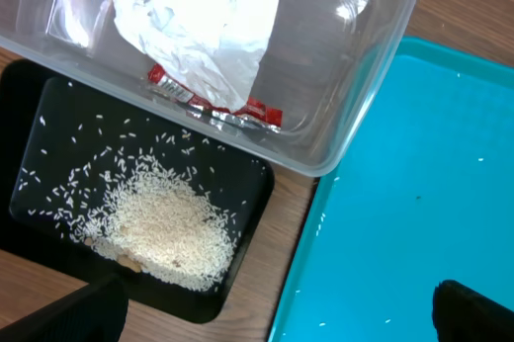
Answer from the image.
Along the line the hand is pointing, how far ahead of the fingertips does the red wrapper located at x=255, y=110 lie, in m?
0.217 meters

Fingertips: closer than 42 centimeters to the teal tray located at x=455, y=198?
Yes

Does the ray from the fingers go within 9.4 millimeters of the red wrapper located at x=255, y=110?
No

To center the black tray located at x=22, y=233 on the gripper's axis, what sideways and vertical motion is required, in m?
0.284 meters left, 0.134 meters down

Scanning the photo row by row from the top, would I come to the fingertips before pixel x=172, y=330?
Yes

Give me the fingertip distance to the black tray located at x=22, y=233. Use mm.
380 millimeters

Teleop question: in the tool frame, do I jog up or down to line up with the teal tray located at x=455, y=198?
Down

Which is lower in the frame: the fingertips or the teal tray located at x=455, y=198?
The fingertips

